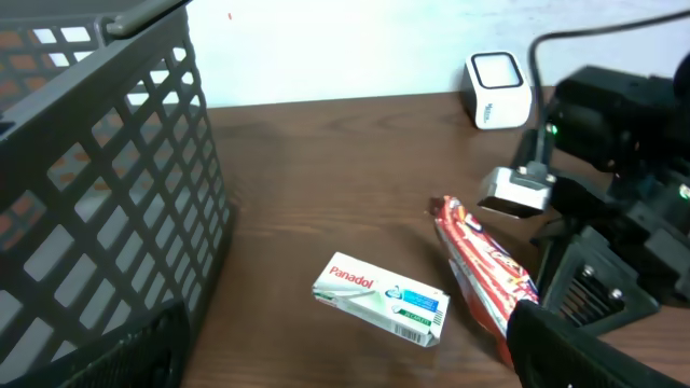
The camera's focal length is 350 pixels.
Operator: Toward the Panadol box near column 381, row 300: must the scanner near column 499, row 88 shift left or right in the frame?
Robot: Left
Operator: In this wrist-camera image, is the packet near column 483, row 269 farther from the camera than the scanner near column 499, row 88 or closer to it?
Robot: Closer
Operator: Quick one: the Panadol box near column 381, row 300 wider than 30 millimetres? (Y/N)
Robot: Y
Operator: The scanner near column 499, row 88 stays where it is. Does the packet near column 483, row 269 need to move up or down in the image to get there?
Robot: Up
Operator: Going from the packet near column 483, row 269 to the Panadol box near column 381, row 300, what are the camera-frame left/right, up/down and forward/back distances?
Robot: Left by 70 millimetres, down by 45 millimetres, forward by 74 millimetres
